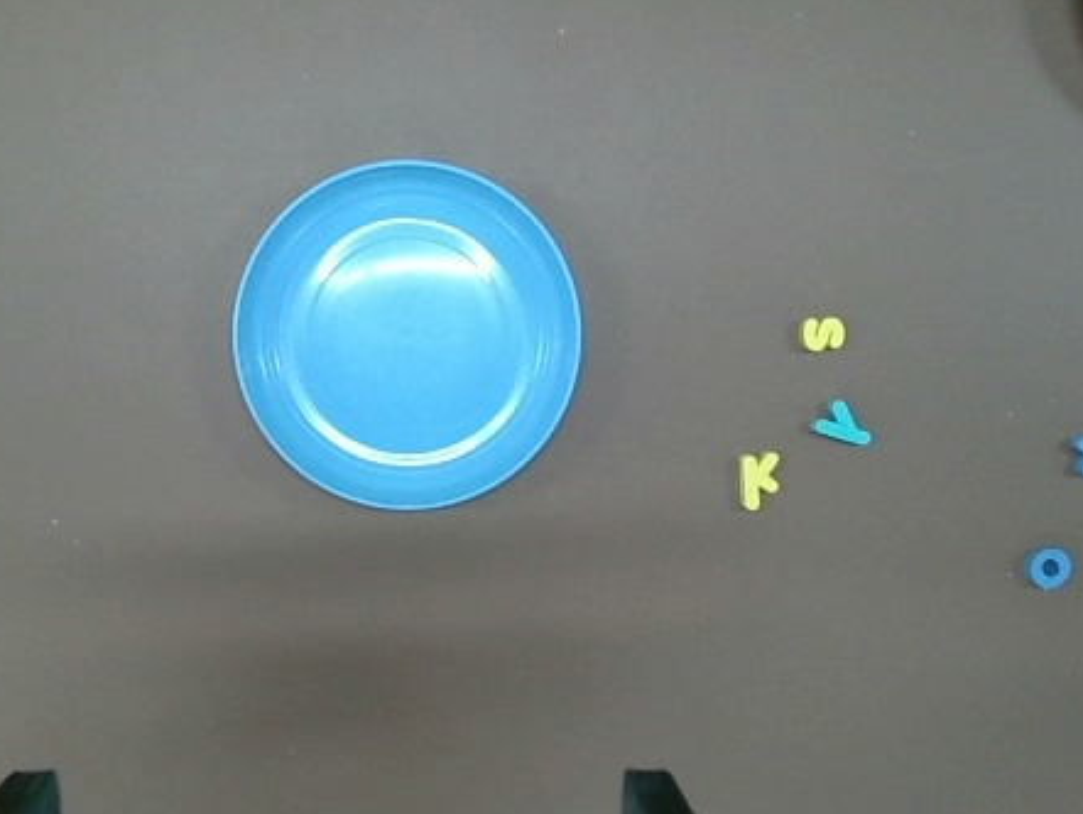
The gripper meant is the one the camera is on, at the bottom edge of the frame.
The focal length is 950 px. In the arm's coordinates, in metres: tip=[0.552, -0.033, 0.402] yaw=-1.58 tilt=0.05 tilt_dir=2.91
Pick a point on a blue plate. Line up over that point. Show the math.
Blue plate: pixel (405, 312)
Where the gripper would land: (394, 448)
Offset right in the picture ≈ 0.007 m
Offset up in the picture ≈ 0.079 m
Picture right, in the arm's axes = (cos(yaw), sin(yaw)) = (cos(-1.58), sin(-1.58)) = (-0.009, -1.000)
Picture up, in the arm's axes = (-sin(yaw), cos(yaw)) = (1.000, -0.009)
Move = offset right × picture right + offset up × picture up = 0.007 × (-0.009, -1.000) + 0.079 × (1.000, -0.009) = (0.079, -0.008) m
New position = tip + move = (0.552, -0.033) + (0.079, -0.008) = (0.631, -0.041) m
Length of the move = √(0.079² + (-0.008)²) = 0.079 m
Already lined up (within 0.02 m)? 0.079 ≥ 0.02, so no
